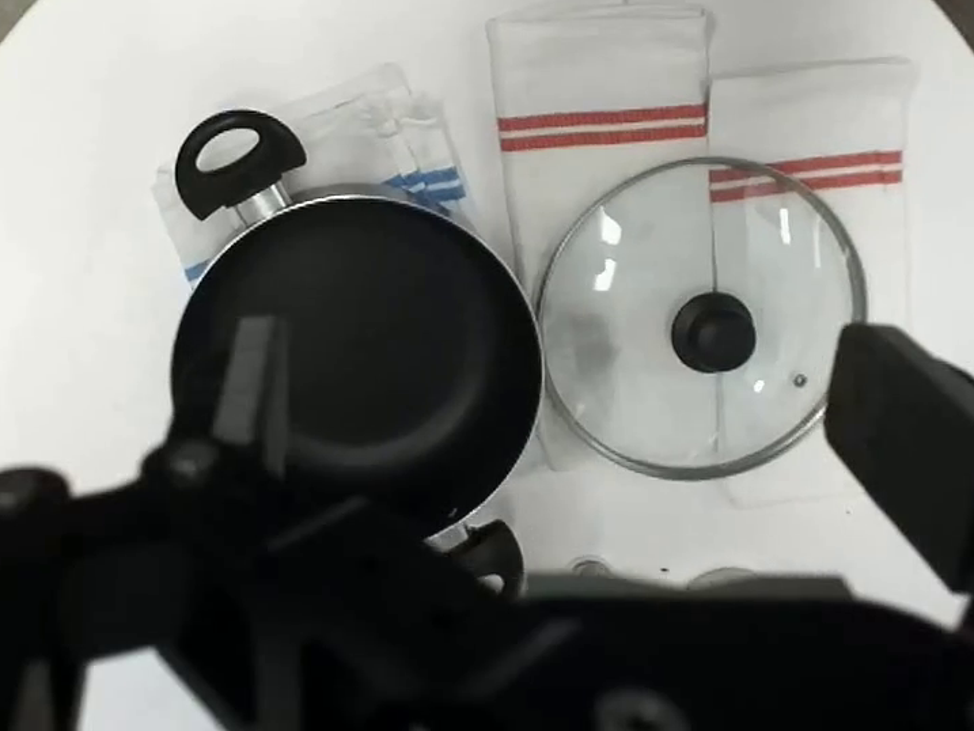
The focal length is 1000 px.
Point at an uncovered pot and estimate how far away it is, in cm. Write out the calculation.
Location: (379, 339)
Edge pixels: (205, 267), (535, 411)
Size in the image = sqrt((535 - 205)**2 + (411 - 267)**2) = 360 px
True size ~ 25.5 cm
Depth = focal length * true size / size in the image = 1000 * 25.5 / 360 = 70.8 cm
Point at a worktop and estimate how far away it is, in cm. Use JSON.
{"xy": [80, 162], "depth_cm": 74.2}
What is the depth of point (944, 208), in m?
0.74
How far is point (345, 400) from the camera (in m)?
0.76
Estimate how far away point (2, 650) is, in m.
0.09
